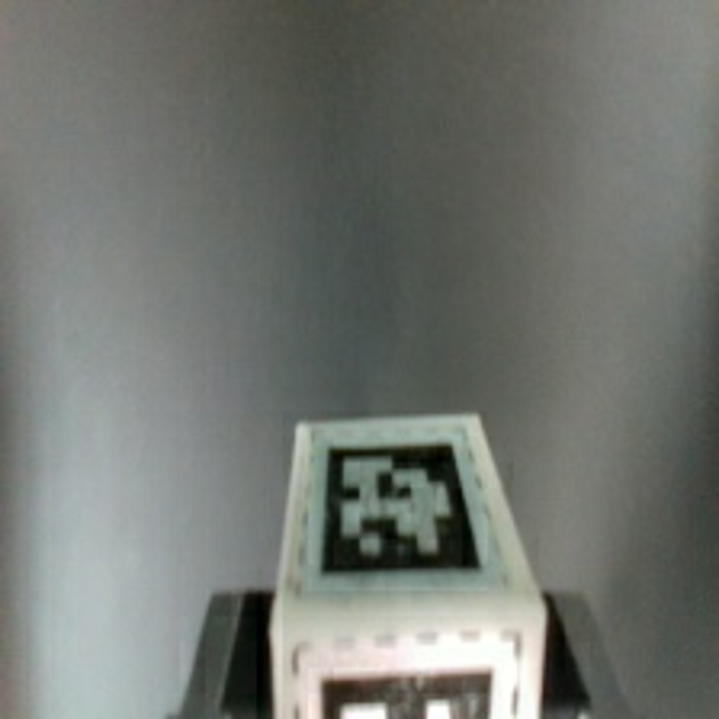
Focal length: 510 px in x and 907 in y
Out of the point at <101, 617> and the point at <329, 78>, which one is the farther away? Reply in plain English. Answer: The point at <101, 617> is the farther one.
How far does the point at <579, 49> lie from the point of view of this shot? Reply in plain English. Answer: Roughly 107 millimetres.
What distance is there between the point at <329, 78> and the point at <633, 271>? Reply in plain English. Answer: Roughly 73 millimetres.
